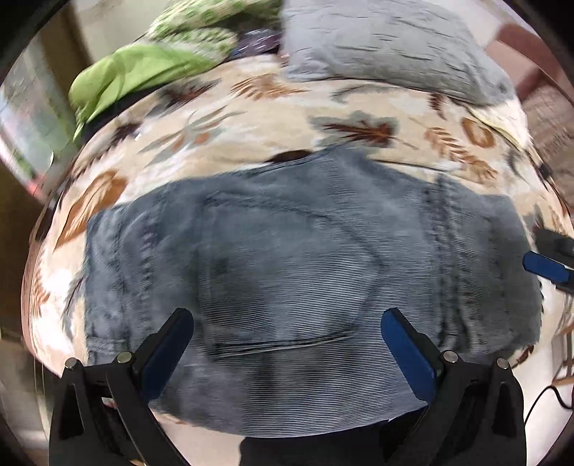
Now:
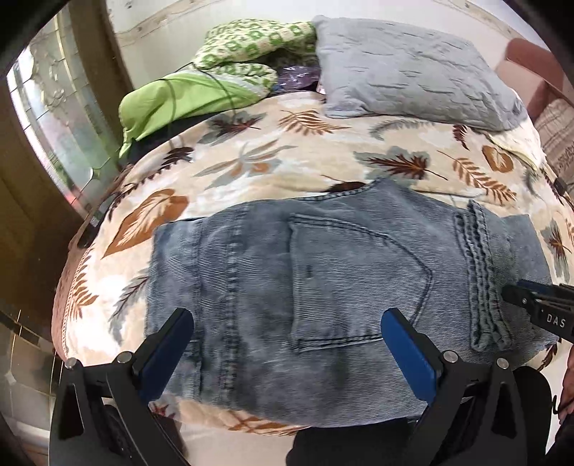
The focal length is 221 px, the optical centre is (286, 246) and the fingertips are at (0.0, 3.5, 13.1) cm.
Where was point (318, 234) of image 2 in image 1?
[242, 217]
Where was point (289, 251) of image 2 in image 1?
[203, 242]
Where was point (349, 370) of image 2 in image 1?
[276, 378]
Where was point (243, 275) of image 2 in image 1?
[156, 271]
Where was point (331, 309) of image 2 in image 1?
[250, 312]
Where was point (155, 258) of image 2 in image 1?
[87, 252]
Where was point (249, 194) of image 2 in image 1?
[184, 169]
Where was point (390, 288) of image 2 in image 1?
[328, 284]
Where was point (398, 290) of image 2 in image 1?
[339, 287]
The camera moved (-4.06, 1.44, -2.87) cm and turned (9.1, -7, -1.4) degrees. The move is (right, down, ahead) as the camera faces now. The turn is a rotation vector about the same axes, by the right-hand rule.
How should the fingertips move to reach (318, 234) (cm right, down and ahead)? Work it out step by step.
In image 1: (242, 217)
Lens distortion: small
Without the rotation = (242, 217) rotated by (-9.1, 7, 1.4) degrees = (270, 252)
Parallax in x = 270 - 318 = -48 px
Pixels from centre = 270 - 286 = -16 px
Depth = (focal length * move right - pixels from centre * move ahead) / parallax = (221 * (-4.06) - (-16) * (-2.87)) / (-48) = (-897.26 - 45.92) / (-48) = -943.18 / (-48) = 19.6 cm
Right of the camera = (x - centre x) * depth / focal length = (318 - 286) * 19.6 / 221 = 2.8 cm
Down from the camera = (y - centre y) * depth / focal length = (234 - 246) * 19.6 / 221 = -1.1 cm
Offset = (right, down, depth) - fingertips = (2.8, -1.1, 19.6) - (0.0, 3.5, 13.1) = (2.8, -4.6, 6.5) cm
Is that point where the fingertips would close? no
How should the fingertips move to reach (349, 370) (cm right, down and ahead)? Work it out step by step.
In image 1: (276, 378)
Lens distortion: large, but it has little effect on this depth
Without the rotation = (276, 378) rotated by (-9.1, 7, 1.4) degrees = (299, 431)
Parallax in y = 431 - 370 = 61 px
Pixels from centre = 431 - 246 = 185 px
Depth = (focal length * move down - pixels from centre * move ahead) / parallax = (221 * 1.44 - 185 * (-2.87)) / 61 = (318.24 - (-530.95)) / 61 = 849.19 / 61 = 13.9 cm
Right of the camera ≈ 4.7 cm
Down from the camera ≈ 9.1 cm
Offset = (right, down, depth) - fingertips = (4.7, 9.1, 13.9) - (0.0, 3.5, 13.1) = (4.7, 5.6, 0.8) cm
Is that point where the fingertips would close? no
